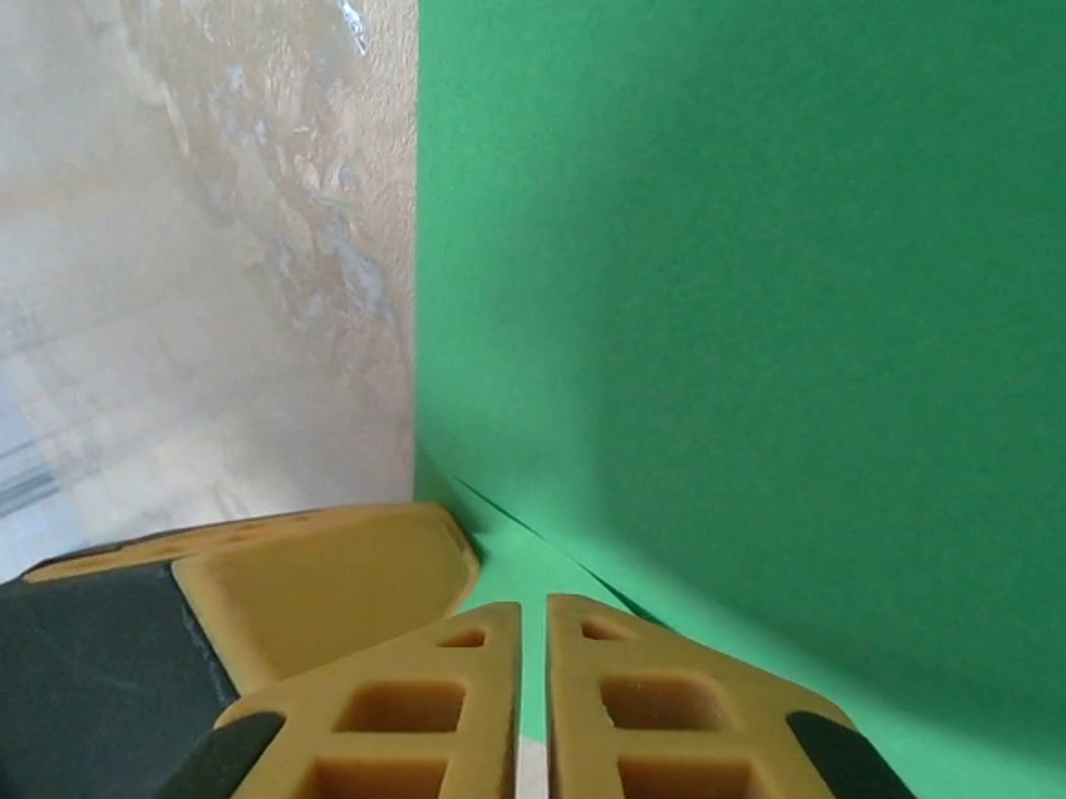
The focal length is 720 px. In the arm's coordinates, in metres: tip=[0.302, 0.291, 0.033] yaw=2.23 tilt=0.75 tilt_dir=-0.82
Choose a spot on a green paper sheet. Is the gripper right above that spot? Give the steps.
Green paper sheet: pixel (768, 202)
Going straight down, the gripper lands at: (621, 556)
Gap right in the image ≈ 0.014 m
Gap up in the image ≈ 0.055 m
Image right, in the arm's axes = (cos(yaw), sin(yaw)) = (cos(2.23), sin(2.23)) = (-0.612, 0.790)
Image up, in the arm's axes = (-sin(yaw), cos(yaw)) = (-0.790, -0.612)
Move = gap right × image right + gap up × image up = 0.014 × (-0.612, 0.790) + 0.055 × (-0.790, -0.612) = (-0.052, -0.023) m
Target = tip + move = (0.302, 0.291) + (-0.052, -0.023) = (0.250, 0.268) m
Distance to move = √((-0.052)² + (-0.023)²) = 0.057 m
Lined up (within 0.02 m)? 0.057 ≥ 0.02, so no
